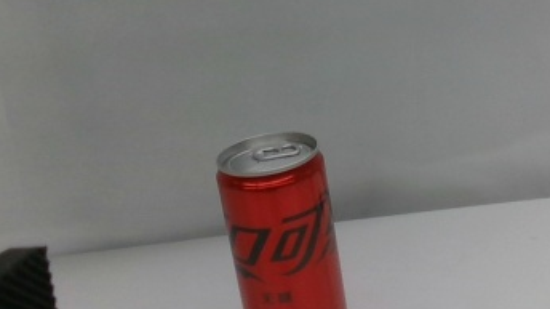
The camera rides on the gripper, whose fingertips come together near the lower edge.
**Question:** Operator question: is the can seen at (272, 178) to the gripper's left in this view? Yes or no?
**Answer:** yes

